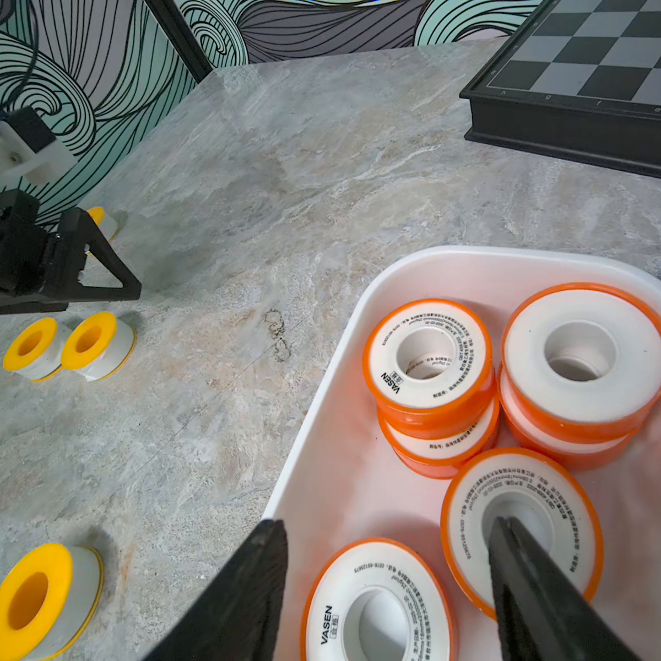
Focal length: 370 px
**To look directly at the small yellow plastic spool at pixel (47, 597), should a person sharing the camera's viewpoint turn left or right?**
Left.

**If a sideways scanning beam hits the orange-rimmed white-faced spool at pixel (378, 611) after the small yellow plastic spool at pixel (47, 597), is it travelling toward the left or right?**
Right.

**Someone faces the lens and wants the orange-rimmed sealing tape at pixel (587, 359). Starting from the orange-rimmed white-faced spool at pixel (378, 611), which way should they reach, their left or right?**
Left.

**If the orange-rimmed sealing tape at pixel (587, 359) were knocked straight sideways toward the closer of the photo's left and right edges, which edge would it head for, left or right?**
Right.

**Moving your eyes upward from the bottom of the picture, which do you hit first: the orange-rimmed sealing tape at pixel (587, 359) or the orange-rimmed white-faced spool at pixel (378, 611)?**
The orange-rimmed white-faced spool.

